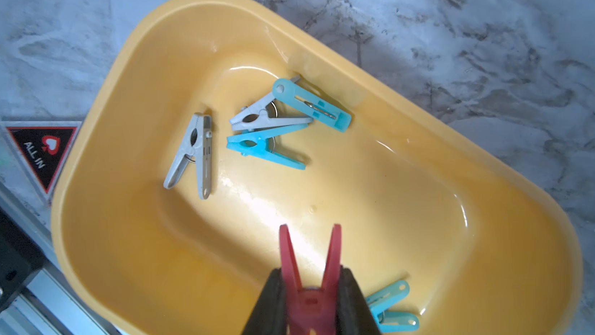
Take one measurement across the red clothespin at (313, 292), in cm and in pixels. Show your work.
Actual span ≈ 1.7 cm
Edge pixels: (286, 292), (337, 292)
Span in pixels = 337 − 286 = 51 px
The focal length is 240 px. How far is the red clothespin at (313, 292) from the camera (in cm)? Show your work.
Depth = focal length × actual span / span in pixels = 240 × 1.7 / 51 = 8.0 cm
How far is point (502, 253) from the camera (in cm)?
15.8
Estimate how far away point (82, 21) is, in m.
0.18
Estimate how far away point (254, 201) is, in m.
0.18
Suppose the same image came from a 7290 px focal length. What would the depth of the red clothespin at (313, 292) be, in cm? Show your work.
Depth = focal length × actual span / span in pixels = 7290 × 1.7 / 51 = 243.0 cm
